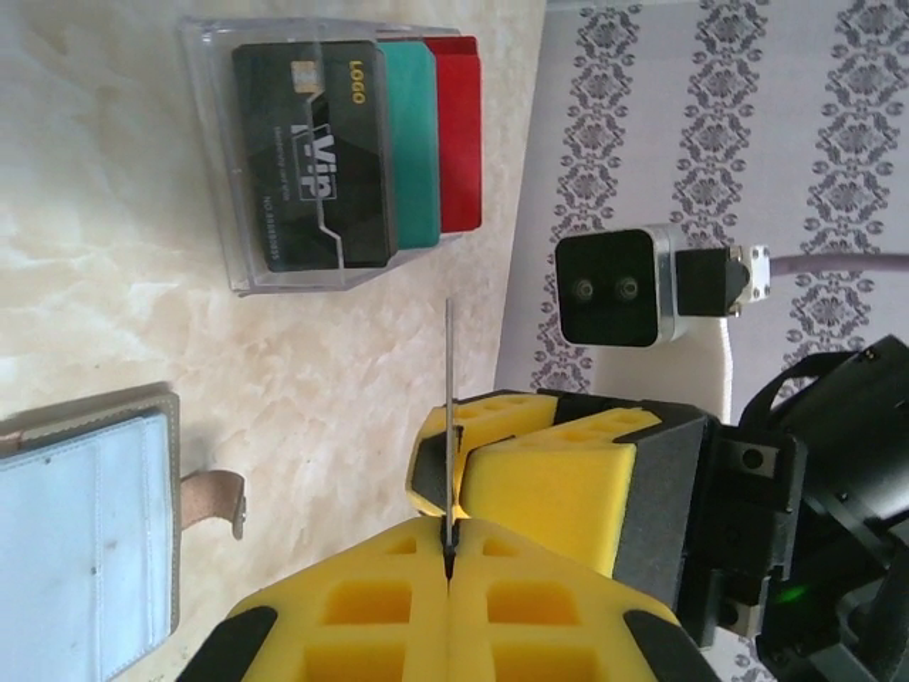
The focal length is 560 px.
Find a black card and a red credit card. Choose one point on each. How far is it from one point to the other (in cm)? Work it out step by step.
Black card: at (279, 85), depth: about 21.6 cm
Red credit card: at (456, 53), depth: about 25.0 cm
Difference in the image plane: about 7.6 cm
Depth difference = 25.0 - 21.6 = 3.4 cm
Straight-line distance = sqrt(difference in the image plane^2 + depth difference^2) = sqrt(7.6^2 + 3.4^2) = 8.3 cm
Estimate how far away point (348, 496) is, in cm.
36.6
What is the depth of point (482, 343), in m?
0.600
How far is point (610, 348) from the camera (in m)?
0.213
